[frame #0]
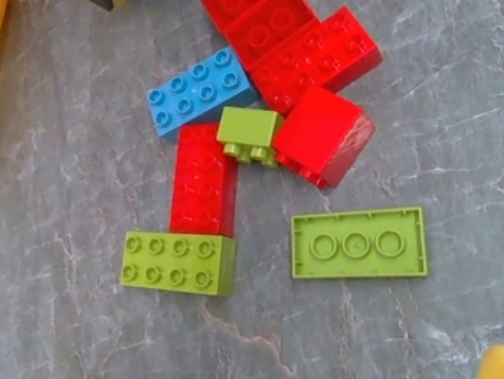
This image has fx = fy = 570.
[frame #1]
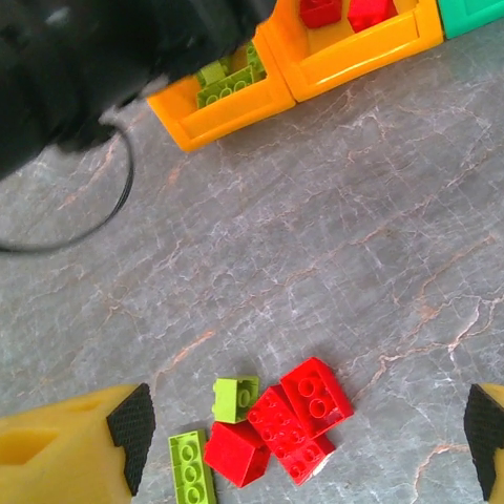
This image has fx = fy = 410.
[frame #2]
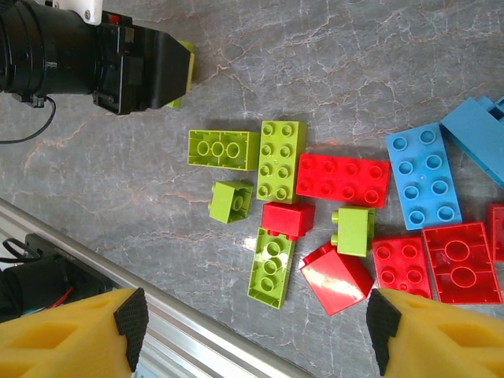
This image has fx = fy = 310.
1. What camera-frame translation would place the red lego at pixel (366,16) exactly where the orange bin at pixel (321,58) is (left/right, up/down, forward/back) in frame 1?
left 4 cm, down 4 cm and back 0 cm
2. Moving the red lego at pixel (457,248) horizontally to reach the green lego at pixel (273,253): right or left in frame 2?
left
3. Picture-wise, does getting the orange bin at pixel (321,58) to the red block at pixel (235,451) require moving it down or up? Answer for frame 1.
down
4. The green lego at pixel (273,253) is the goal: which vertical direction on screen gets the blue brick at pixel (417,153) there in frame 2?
down
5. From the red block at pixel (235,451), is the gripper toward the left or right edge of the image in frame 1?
right
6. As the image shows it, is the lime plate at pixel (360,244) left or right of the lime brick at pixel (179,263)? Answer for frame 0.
right
